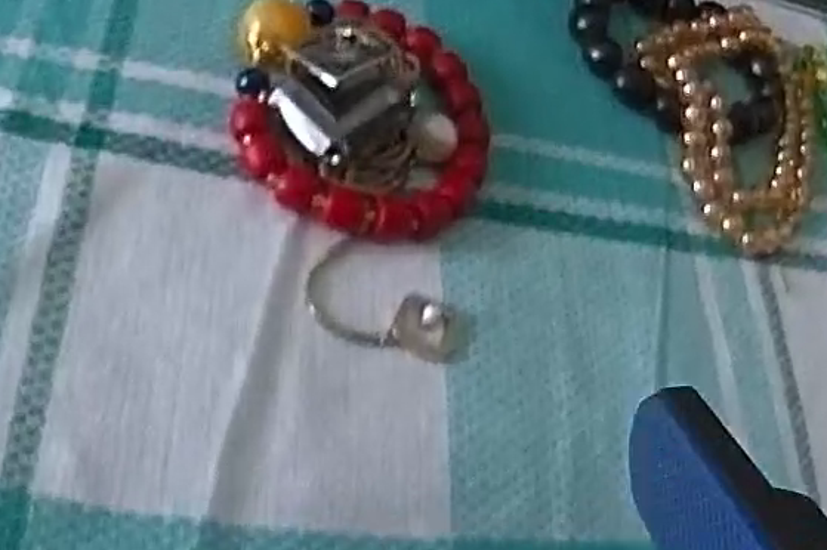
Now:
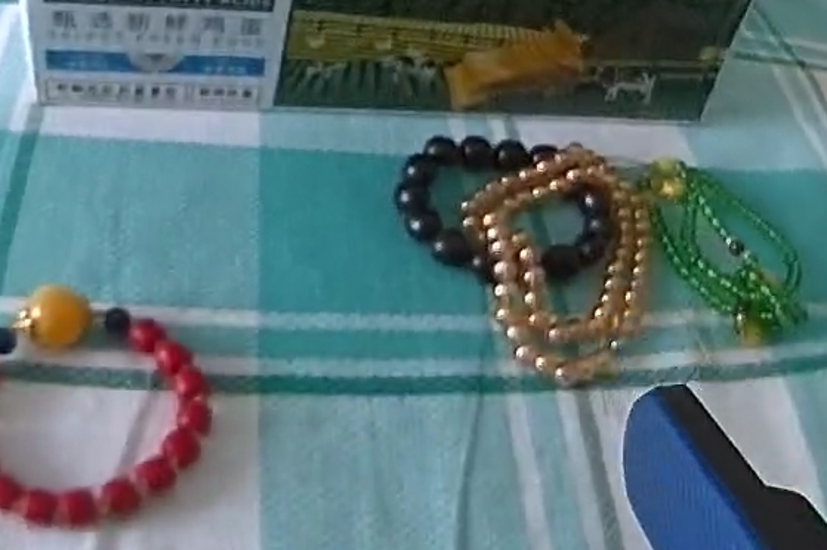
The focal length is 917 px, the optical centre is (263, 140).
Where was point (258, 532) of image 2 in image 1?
[444, 377]
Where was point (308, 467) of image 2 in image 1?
[497, 305]
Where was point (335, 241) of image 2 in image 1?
[509, 56]
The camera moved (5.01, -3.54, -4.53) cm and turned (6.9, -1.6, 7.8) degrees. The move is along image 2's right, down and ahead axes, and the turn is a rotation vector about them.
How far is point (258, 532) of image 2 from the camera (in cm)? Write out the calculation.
In image 1: (444, 377)
Lens distortion: too large to triangulate
Estimated depth ≈ 21.4 cm
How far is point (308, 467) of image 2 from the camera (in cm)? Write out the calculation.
In image 1: (497, 305)
Lens distortion: too large to triangulate
Estimated depth ≈ 22.9 cm
